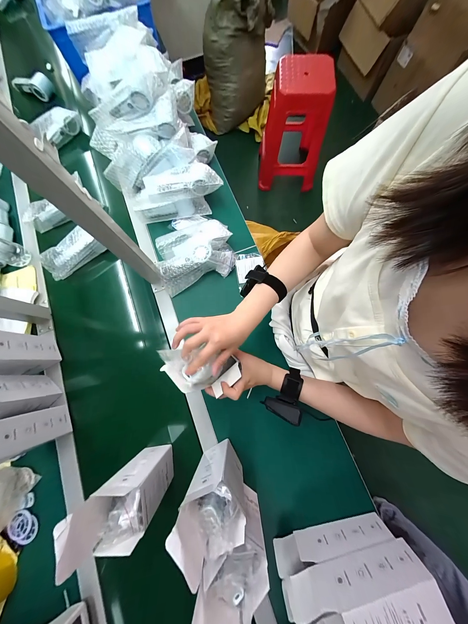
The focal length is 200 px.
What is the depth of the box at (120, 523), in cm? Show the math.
Endpoints: (55, 574), (173, 470)
True size ~ 29.8 cm
Size in pixels = sqrt((173 - 55)**2 + (574 - 470)**2) = 157 px
Depth = focal length * true size / size in pixels = 200 * 29.8 / 157 = 38.0 cm
